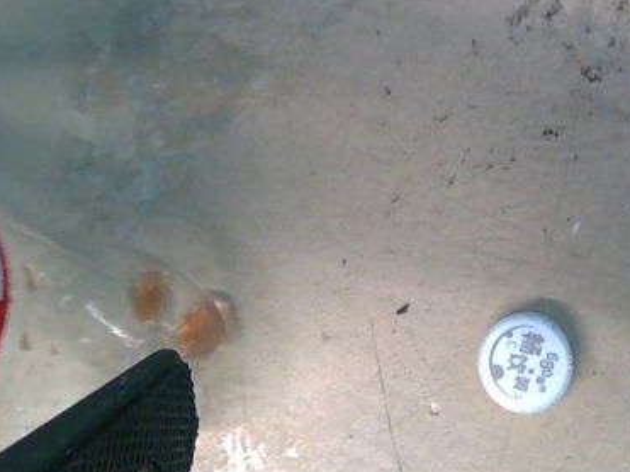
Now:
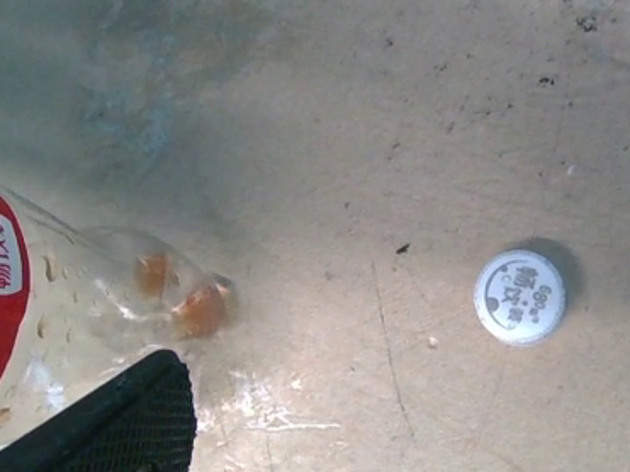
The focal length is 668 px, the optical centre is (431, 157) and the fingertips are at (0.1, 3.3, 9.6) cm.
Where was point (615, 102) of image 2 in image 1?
[621, 156]
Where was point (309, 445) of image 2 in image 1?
out of view
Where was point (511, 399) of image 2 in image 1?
[517, 471]
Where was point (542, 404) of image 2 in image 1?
out of view
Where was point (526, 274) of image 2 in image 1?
[532, 341]
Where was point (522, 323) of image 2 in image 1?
[528, 392]
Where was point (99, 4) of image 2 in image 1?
[87, 48]
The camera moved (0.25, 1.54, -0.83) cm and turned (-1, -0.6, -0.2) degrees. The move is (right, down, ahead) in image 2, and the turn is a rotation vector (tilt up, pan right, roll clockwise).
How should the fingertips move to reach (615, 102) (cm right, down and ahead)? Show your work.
Match in image 1: (621, 156)
Lens distortion: small
Corrected for the turn = (621, 156) rotated by (1, 0.6, 0.2) degrees = (629, 145)
Shift in y = 145 - 102 = 43 px
Pixels from centre = 145 - 157 = -12 px
Depth = (focal length × move down - pixels from centre × move ahead) / shift = (668 × 1.54 - (-12) × (-0.83)) / 43 = (1028.72 - 9.96) / 43 = 1018.76 / 43 = 23.7 cm
Right of the camera = (x - centre x) × depth / focal length = (615 - 431) × 23.7 / 668 = 6.5 cm
Down from the camera = (y - centre y) × depth / focal length = (102 - 157) × 23.7 / 668 = -2.0 cm
From the fingertips = (right, down, depth) - fingertips = (6.5, -2.0, 23.7) - (0.1, 3.3, 9.6) = (6.4, -5.3, 14.1) cm
Between the fingers? no
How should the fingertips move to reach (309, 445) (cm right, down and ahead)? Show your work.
Match in image 1: out of view, so can't triangulate
Depth ≈ 22.4 cm
Right of the camera = (x - centre x) × depth / focal length = (309 - 431) × 22.4 / 668 = -4.1 cm
Down from the camera = (y - centre y) × depth / focal length = (445 - 157) × 22.4 / 668 = 9.7 cm
From the fingertips = (right, down, depth) - fingertips = (-4.1, 9.7, 22.4) - (0.1, 3.3, 9.6) = (-4.2, 6.4, 12.8) cm
Between the fingers? no
